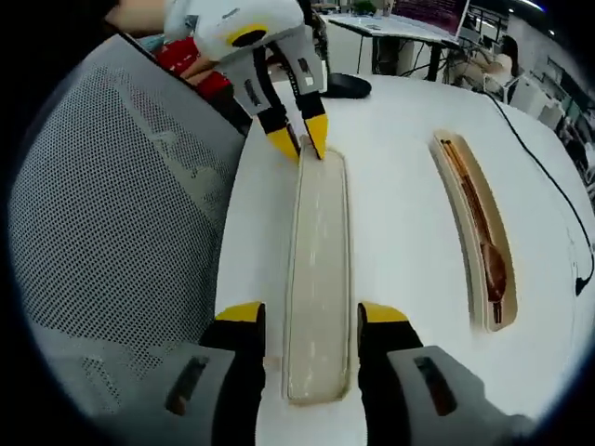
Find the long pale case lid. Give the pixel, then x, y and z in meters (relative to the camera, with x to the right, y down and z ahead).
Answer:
[321,279], at (0.010, 0.044, 0.135)

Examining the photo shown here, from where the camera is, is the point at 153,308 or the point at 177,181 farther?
the point at 177,181

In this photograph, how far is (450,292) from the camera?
0.133 meters

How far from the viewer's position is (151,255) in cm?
13.3

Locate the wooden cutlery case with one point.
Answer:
[479,228]

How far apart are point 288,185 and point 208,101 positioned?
0.171 metres

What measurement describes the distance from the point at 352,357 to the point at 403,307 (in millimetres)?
60

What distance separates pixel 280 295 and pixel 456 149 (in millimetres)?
271

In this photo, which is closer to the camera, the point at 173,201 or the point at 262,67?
the point at 262,67

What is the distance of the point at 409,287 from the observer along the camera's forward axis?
143 millimetres

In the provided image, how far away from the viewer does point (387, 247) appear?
16.2 centimetres

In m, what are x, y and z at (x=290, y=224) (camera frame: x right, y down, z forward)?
(-0.016, 0.007, 0.186)

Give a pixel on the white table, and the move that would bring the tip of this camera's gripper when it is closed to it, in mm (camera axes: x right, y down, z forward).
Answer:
(400, 195), offset (83, -78, 57)

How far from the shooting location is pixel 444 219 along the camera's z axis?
16.5 cm

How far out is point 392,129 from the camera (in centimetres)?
23.4

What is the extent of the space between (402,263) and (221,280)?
0.540ft

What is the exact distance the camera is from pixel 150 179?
13.9 centimetres

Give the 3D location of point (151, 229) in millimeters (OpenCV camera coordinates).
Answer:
(-142, 11, 137)

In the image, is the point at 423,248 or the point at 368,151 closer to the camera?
the point at 423,248

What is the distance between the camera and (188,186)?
0.601ft
